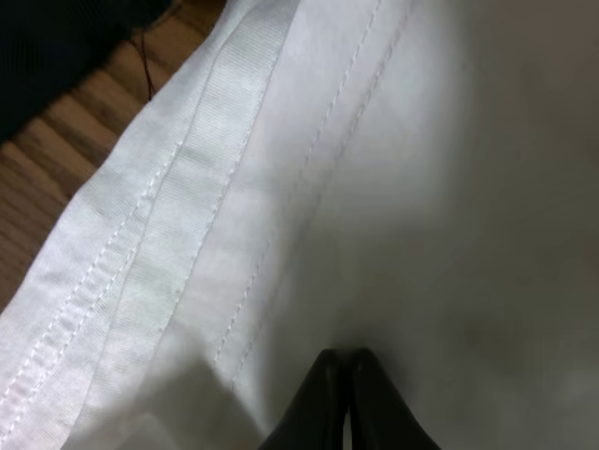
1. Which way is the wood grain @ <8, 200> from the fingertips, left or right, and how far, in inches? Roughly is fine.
It comes to 3 in to the left.
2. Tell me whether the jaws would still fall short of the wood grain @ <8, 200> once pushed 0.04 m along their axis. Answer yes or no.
no
